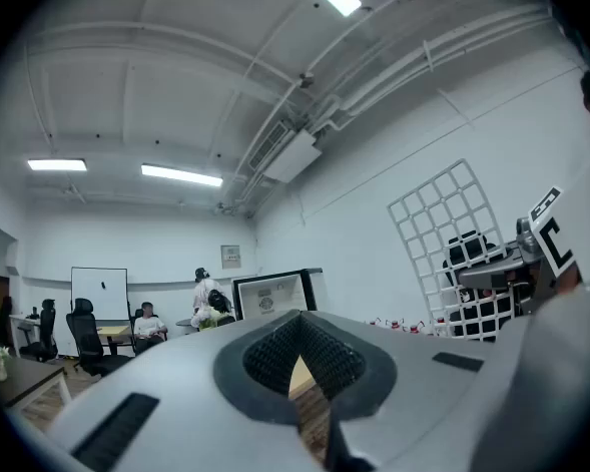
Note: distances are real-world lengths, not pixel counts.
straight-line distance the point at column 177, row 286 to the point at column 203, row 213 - 1.70 metres
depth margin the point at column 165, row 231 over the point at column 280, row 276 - 1.72 metres
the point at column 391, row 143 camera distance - 1.57 metres
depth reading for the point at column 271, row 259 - 3.23 metres
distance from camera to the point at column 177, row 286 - 2.51 metres
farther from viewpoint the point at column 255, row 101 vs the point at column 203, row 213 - the point at column 203, row 213
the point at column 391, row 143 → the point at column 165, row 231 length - 4.19 metres
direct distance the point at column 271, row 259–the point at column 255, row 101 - 2.85 metres
